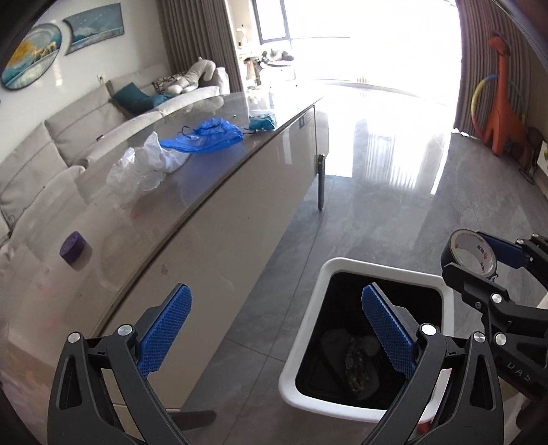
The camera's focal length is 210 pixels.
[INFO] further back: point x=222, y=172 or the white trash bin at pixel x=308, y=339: Point x=222, y=172.
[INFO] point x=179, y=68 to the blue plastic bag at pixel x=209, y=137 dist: 265.3 cm.
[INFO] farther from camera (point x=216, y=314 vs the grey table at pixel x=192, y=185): Point x=216, y=314.
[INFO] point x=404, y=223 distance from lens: 67.2 cm.
